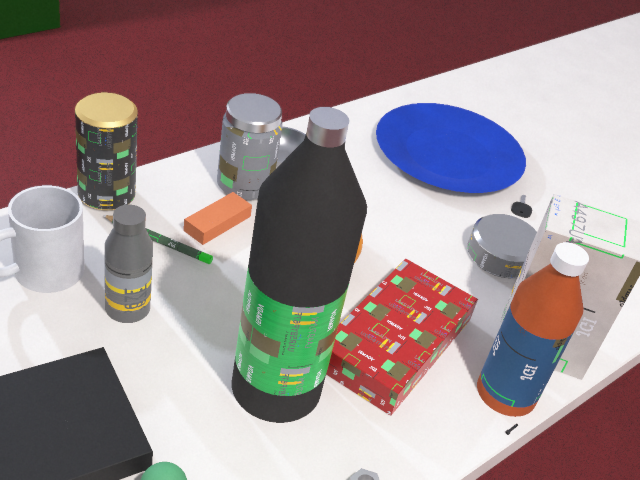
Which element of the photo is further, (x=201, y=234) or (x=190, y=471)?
(x=201, y=234)

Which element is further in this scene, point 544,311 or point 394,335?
point 394,335

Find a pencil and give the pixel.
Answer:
(176, 245)

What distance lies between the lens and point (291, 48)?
2.582 meters

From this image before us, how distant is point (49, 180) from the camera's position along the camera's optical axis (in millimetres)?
1943

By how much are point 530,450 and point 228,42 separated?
1.522m

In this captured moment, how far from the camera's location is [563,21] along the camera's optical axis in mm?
3044

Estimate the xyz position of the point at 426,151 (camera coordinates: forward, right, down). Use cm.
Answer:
(117.9, 14.6, -12.2)

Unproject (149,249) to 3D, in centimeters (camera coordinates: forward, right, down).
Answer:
(82.1, -16.3, 0.9)

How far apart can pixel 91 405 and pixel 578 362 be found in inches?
19.30

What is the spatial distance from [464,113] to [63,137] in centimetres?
116.9

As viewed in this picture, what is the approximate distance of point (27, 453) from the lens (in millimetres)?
706

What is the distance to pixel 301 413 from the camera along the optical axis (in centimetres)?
80.4

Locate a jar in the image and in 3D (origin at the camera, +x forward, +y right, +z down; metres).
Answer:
(248, 144), at (0.982, -0.082, -0.109)

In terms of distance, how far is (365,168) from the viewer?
113.3 cm

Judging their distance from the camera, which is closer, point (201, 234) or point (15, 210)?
point (15, 210)

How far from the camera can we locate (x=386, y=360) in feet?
2.740

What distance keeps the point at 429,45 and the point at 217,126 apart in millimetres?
875

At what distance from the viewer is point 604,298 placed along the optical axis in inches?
32.85
